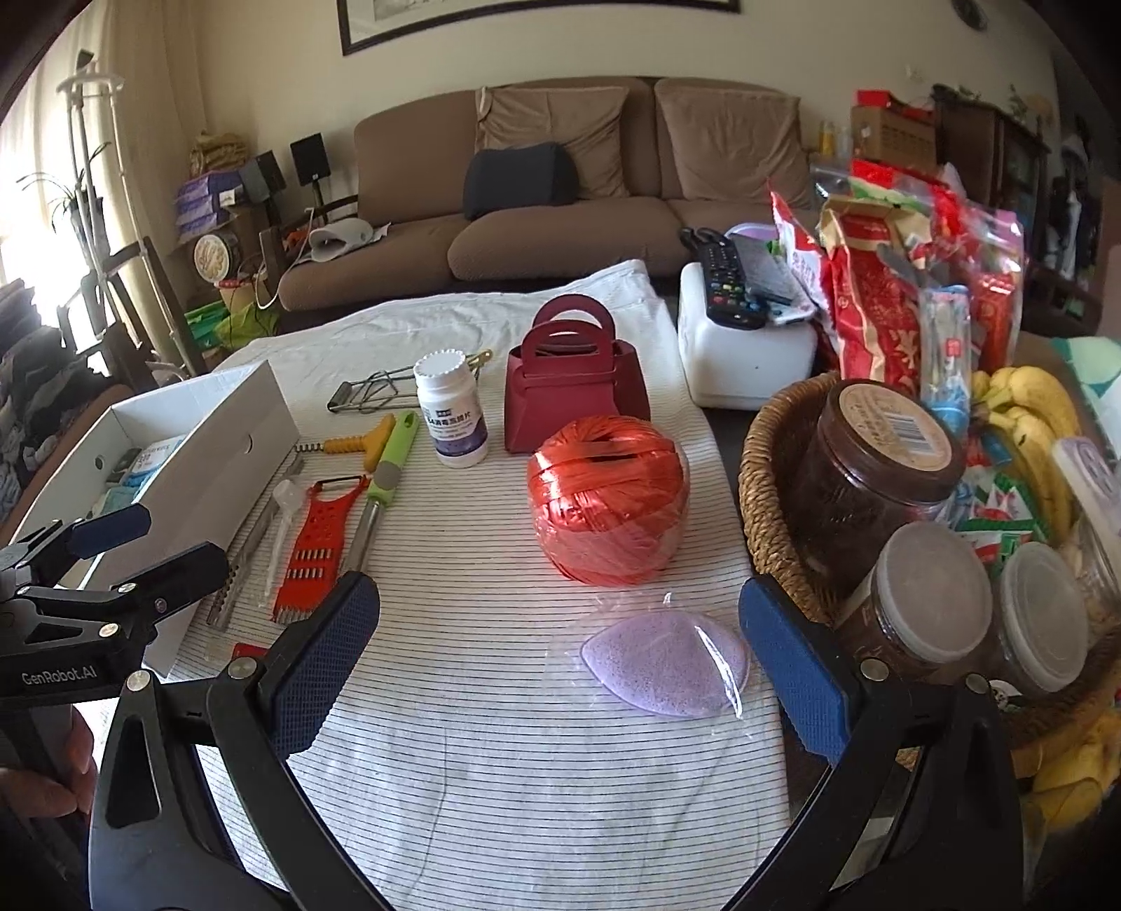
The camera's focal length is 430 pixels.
**Question:** Please estimate the real-world length of the white pill bottle, taking its longest visible dimension. Report lengths in centimetres.
**Answer:** 10.0 centimeters.

**Question:** What is the depth value of the white cardboard box located at (235, 419)? Report lengths in centimetres.
**Answer:** 32.5 centimeters.

**Question:** Is the white pill bottle's width under 8 centimeters? True or false?
**Answer:** True.

**Question:** Estimate the camera's range to the white pill bottle. Report lengths in centimetres.
**Answer:** 31.5 centimeters.

**Question:** Tell me: the lilac sponge or the wicker basket, which is nearer the camera?
**Answer:** The lilac sponge.

